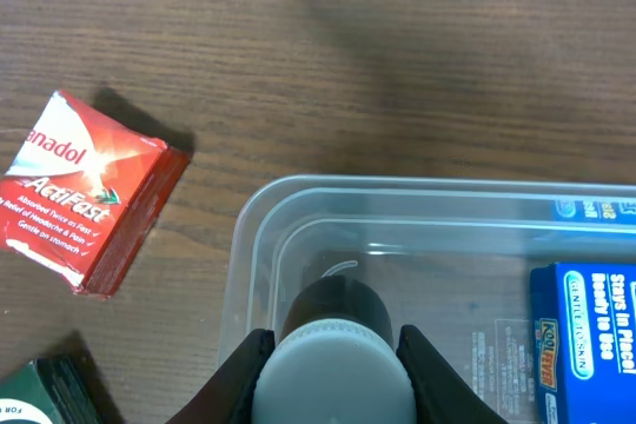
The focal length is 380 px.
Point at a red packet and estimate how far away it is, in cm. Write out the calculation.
Pixel: (68, 212)
Edge pixels: (36, 260), (115, 122)
Span in pixels = √((115 − 36)² + (260 − 122)²) = 159 px
Real span ≈ 7.4 cm
Distance = focal length × real span ÷ span in pixels = 380 × 7.4 ÷ 159 = 17.7 cm
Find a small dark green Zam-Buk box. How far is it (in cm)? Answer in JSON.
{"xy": [40, 396], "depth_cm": 16.7}
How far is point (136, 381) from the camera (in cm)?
19.2
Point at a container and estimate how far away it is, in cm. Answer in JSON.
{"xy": [422, 246], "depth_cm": 20.1}
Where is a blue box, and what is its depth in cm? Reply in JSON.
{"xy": [608, 382], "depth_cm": 15.5}
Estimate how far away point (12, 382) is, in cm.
16.9
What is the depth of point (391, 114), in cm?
22.0
